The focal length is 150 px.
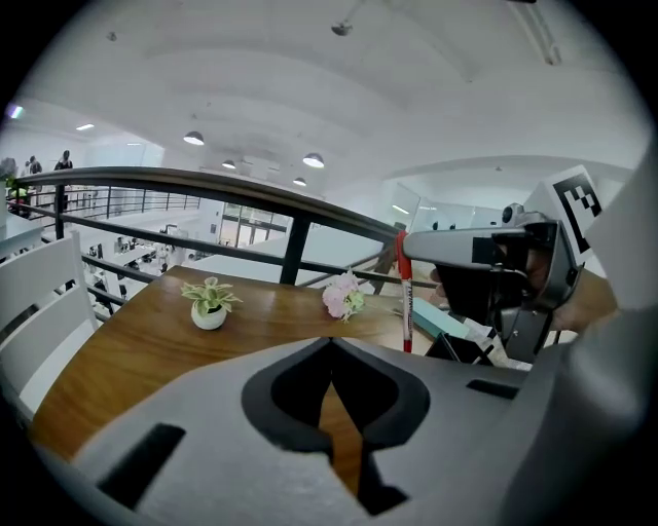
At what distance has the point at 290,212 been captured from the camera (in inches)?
18.96

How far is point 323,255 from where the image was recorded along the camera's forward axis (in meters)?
2.142

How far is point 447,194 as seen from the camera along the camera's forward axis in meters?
3.063

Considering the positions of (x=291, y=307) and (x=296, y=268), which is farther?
(x=296, y=268)

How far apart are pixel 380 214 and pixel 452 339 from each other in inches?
135.07

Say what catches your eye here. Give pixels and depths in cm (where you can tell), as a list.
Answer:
- small potted plant (208, 303): 20.1 cm
- black open container (458, 350)
- dark railing (207, 186): 36.9 cm

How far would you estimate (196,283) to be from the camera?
329 millimetres

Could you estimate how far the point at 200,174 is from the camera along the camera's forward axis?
1.169 ft

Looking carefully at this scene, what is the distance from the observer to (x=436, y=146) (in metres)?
1.585

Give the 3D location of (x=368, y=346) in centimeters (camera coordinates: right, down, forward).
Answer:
(2.6, 5.5, 9.0)

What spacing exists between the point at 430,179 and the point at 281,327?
4.658m

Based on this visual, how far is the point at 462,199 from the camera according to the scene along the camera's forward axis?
9.041 ft

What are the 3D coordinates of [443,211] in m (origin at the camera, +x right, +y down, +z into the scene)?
(2.902, -1.256, 3.279)

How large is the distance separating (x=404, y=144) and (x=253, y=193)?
115.26 inches

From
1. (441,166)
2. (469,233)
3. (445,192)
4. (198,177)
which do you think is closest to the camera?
(469,233)

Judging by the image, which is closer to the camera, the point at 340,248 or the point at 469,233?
the point at 469,233

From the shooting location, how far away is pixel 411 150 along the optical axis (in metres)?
2.002

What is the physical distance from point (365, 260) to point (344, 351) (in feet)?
7.812
